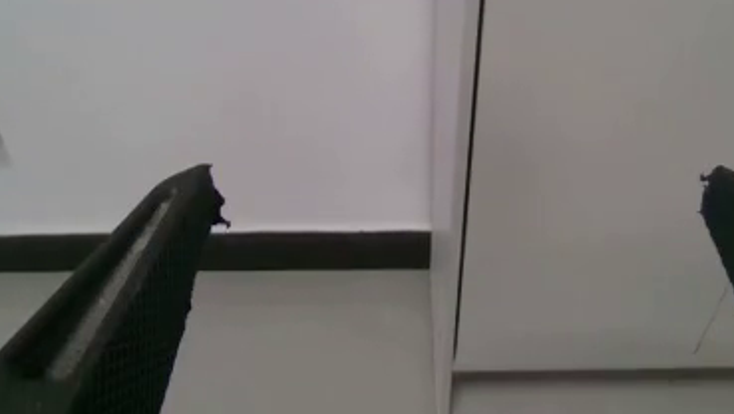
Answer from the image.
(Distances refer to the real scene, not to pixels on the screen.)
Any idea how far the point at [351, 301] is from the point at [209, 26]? Around 12.5 in.
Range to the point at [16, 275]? Around 29.9 in.
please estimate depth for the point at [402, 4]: Around 21.8 in.
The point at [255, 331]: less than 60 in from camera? Yes.
